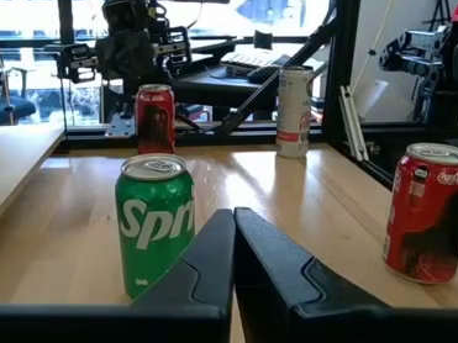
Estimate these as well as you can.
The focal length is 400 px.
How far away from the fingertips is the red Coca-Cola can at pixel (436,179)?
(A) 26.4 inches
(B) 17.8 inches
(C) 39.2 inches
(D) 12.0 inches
(D) 12.0 inches
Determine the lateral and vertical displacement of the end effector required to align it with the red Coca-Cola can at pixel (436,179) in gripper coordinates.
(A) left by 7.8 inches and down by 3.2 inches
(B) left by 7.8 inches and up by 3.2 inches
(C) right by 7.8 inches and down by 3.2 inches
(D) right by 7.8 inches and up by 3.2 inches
(C) right by 7.8 inches and down by 3.2 inches
